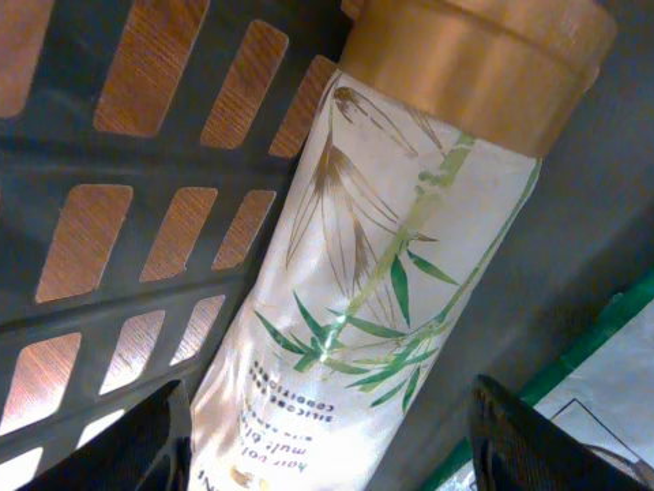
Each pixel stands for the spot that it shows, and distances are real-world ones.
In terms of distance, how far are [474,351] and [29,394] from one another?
0.352 feet

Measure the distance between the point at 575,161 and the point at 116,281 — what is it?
107mm

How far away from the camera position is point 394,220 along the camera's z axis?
0.270ft

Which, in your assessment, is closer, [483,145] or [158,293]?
[483,145]

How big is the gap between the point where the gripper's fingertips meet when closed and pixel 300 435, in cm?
1.9

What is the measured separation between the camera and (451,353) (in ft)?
0.41

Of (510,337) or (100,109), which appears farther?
(510,337)

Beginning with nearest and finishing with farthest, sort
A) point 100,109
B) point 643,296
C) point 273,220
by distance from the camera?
point 100,109, point 643,296, point 273,220

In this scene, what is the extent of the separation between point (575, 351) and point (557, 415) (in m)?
0.02

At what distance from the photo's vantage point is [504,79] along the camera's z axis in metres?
0.07

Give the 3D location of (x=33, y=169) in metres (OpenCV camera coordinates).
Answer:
(-0.043, -0.011, 0.065)

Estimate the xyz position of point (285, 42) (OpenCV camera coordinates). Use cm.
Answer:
(-0.9, -4.2, 9.1)

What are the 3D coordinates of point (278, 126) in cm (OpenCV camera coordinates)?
(-1.1, -2.8, 10.5)

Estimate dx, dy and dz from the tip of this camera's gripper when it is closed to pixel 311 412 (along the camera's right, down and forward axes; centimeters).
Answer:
(-0.4, 0.5, 0.8)

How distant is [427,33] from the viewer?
7.3cm

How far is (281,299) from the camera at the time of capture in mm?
98

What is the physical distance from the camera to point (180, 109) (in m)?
0.08

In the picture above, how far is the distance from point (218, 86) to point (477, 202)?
5.3 centimetres

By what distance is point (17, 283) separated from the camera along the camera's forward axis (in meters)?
0.07

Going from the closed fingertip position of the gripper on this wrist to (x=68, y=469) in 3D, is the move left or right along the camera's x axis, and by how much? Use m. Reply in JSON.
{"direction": "left", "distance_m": 0.036}

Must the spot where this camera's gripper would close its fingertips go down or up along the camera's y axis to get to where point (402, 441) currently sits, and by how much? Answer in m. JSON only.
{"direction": "down", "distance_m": 0.026}

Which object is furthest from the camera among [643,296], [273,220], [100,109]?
[273,220]

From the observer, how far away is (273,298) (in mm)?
100

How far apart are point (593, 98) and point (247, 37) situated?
78mm

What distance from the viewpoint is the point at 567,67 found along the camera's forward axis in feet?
0.24

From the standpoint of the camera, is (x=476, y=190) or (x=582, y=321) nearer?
(x=476, y=190)

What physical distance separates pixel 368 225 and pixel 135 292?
55 mm
